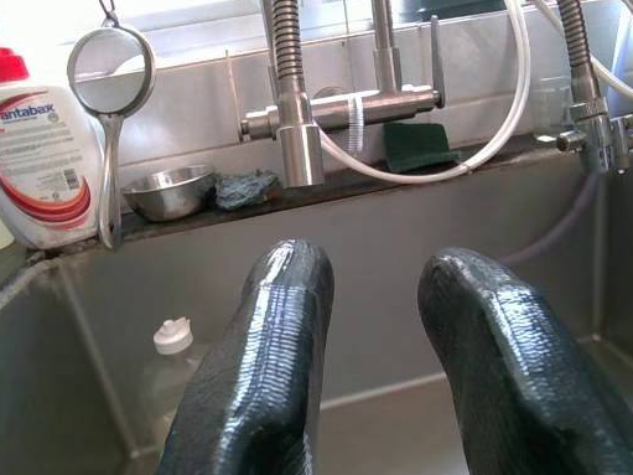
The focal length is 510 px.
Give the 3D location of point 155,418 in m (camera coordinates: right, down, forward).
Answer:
(-0.134, 0.151, 0.421)

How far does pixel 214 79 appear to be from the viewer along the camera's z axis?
470 millimetres

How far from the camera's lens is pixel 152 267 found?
0.45 meters

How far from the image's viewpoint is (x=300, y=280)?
3.01 inches

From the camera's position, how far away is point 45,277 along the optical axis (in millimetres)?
418

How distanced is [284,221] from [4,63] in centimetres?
25.6

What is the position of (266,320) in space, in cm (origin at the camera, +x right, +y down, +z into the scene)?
(-0.7, 1.1, 6.7)

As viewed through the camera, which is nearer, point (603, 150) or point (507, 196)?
point (603, 150)

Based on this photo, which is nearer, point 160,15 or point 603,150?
point 603,150

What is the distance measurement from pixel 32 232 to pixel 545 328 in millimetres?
449

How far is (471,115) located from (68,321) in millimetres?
432

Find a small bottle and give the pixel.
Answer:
(175, 366)

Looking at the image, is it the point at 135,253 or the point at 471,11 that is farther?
the point at 471,11

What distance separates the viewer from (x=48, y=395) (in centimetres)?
38.3

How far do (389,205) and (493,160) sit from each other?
0.366 ft

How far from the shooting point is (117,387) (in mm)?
479

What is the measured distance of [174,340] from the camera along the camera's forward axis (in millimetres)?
391

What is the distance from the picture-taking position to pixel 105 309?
0.45m
